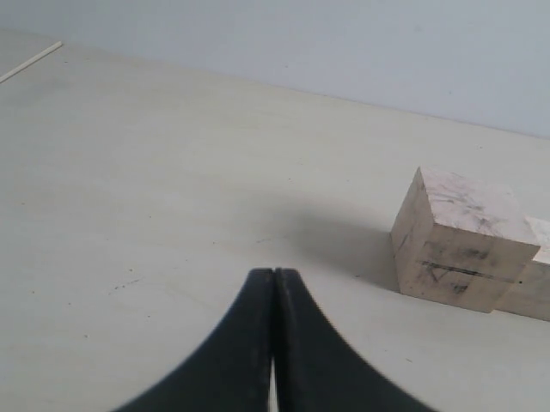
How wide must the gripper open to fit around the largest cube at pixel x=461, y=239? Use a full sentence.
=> The width of the largest cube at pixel x=461, y=239 is 10.8 centimeters.
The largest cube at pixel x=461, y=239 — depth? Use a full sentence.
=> The largest cube at pixel x=461, y=239 sits 30.4 centimeters from the camera.
